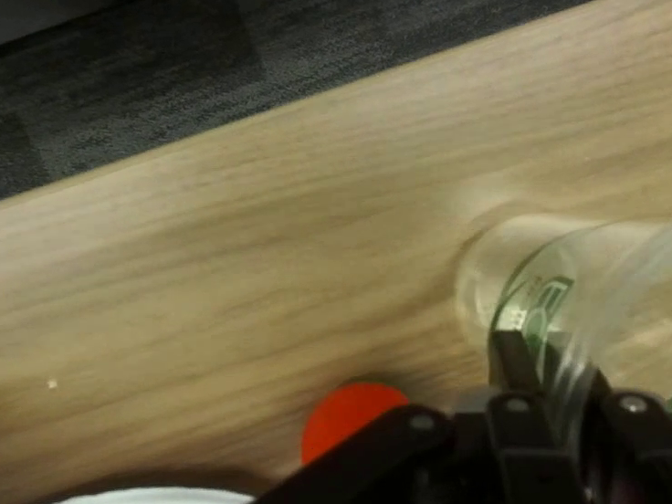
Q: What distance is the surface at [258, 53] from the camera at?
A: around 126.9 cm
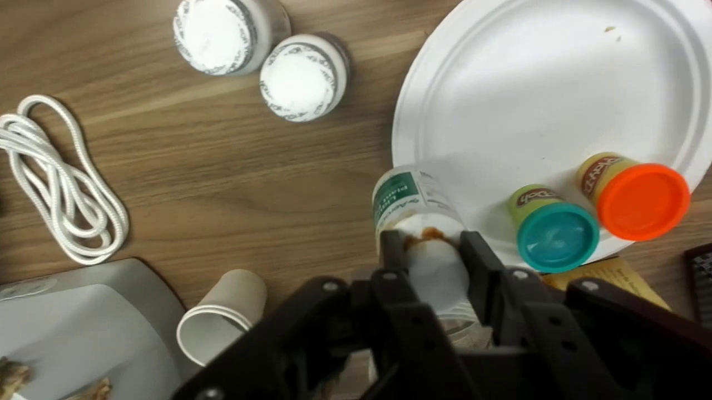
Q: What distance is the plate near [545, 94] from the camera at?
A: around 28.2 cm
